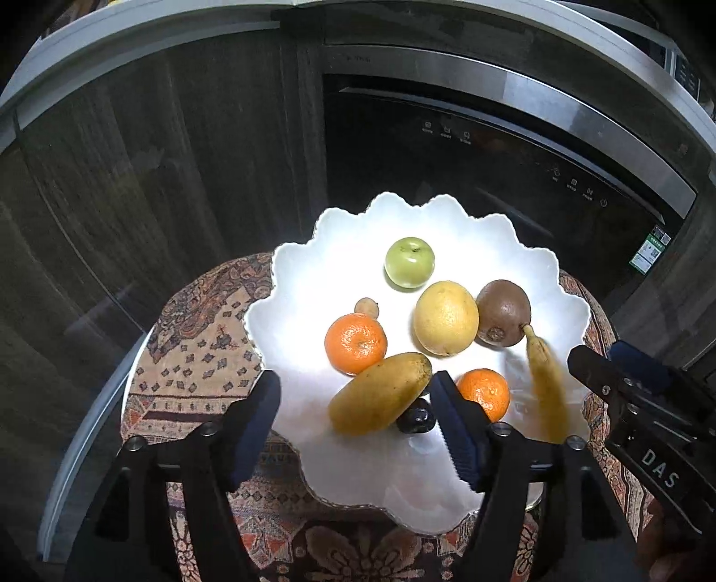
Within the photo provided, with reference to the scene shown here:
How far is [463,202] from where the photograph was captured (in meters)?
0.384

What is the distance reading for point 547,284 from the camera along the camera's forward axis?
22.0 cm

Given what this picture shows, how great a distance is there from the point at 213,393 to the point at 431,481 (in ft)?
0.620

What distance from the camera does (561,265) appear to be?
35.7 cm

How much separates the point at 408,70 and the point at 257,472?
468mm

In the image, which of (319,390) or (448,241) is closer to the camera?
(319,390)

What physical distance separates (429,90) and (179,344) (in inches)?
16.77

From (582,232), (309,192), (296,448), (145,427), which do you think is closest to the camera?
(296,448)

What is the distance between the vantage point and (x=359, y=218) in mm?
255

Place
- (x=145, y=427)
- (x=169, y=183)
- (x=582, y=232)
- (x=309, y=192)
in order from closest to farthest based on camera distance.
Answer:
(x=145, y=427)
(x=169, y=183)
(x=582, y=232)
(x=309, y=192)

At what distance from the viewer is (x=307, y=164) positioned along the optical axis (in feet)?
1.506

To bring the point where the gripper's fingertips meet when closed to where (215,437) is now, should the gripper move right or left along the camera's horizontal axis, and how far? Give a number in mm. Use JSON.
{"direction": "left", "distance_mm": 41}

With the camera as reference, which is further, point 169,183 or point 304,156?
point 304,156

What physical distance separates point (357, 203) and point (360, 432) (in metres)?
0.425

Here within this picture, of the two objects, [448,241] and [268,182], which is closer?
[448,241]

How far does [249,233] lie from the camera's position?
42.3cm

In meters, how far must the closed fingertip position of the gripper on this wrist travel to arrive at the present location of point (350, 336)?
0.068

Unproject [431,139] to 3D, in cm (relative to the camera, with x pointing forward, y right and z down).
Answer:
(33.0, 10.9, -23.4)

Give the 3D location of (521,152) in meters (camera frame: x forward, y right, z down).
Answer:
(0.274, 0.219, -0.199)

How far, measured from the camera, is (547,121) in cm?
22.1

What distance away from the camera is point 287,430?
149 mm

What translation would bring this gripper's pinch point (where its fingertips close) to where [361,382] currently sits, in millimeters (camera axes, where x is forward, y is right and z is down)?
(39, 5, 15)

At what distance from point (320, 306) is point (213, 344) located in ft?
0.374

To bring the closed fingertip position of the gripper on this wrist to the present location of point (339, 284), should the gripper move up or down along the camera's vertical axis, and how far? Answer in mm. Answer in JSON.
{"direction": "up", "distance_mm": 53}

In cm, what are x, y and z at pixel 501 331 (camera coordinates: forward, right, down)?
(20.1, 12.0, 2.2)

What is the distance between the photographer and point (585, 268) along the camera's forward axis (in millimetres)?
328

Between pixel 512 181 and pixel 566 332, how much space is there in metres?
0.231
